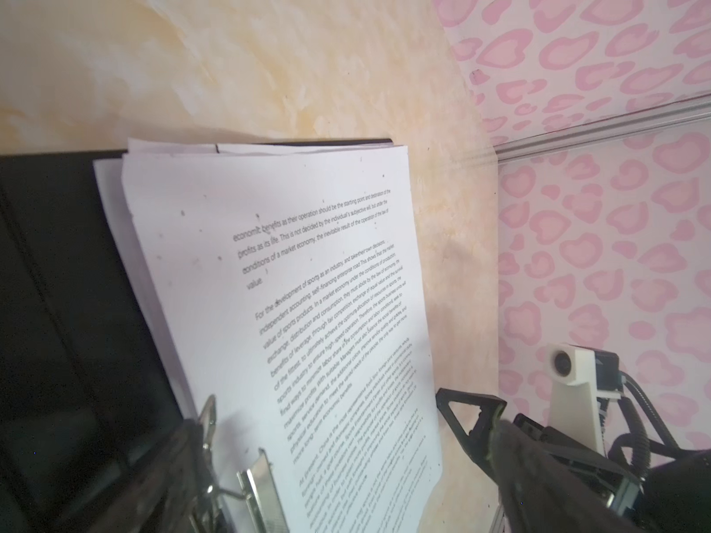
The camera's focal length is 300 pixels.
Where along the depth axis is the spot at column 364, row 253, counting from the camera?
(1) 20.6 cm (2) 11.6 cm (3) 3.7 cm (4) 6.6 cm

(1)

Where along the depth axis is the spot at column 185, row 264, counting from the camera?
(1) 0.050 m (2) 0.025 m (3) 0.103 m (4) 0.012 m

(3)

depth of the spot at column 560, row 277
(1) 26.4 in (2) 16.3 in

(1)

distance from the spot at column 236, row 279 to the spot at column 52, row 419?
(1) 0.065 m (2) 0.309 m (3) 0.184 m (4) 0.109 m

(1)

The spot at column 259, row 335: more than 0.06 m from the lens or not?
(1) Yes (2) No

(1)

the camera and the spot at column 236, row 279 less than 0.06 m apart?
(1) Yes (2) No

(2)

